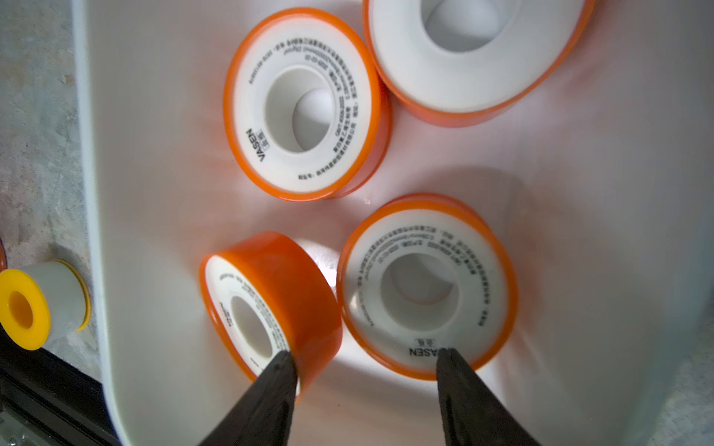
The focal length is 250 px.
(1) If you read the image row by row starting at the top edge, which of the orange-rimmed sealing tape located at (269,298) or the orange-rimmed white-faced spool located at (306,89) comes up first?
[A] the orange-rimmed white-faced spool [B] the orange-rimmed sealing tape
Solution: A
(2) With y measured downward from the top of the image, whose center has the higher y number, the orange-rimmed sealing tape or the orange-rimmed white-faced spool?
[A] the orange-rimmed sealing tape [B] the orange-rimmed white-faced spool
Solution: A
